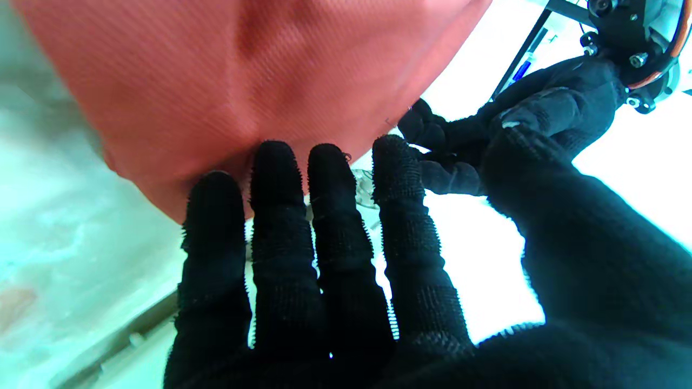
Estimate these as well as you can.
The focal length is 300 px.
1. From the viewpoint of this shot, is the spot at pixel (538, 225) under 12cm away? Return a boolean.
true
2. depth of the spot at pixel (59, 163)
Depth: 9.6cm.
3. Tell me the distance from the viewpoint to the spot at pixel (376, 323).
That's 9.0cm.
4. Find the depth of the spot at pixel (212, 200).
It's about 9.5cm away.
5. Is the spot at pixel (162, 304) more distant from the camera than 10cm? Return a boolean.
true
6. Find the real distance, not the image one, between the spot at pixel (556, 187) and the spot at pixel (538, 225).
Best guess: 0.9cm.
